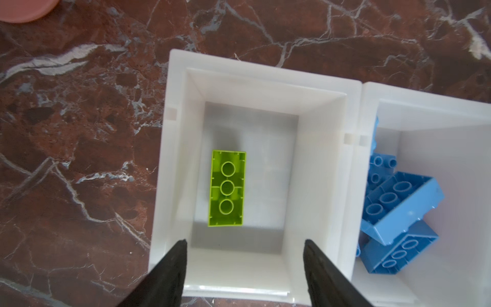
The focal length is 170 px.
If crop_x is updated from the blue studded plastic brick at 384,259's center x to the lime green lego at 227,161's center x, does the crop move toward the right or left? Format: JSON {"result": "left"}
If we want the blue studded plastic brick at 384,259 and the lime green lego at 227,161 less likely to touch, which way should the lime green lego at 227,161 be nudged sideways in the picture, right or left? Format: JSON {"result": "left"}
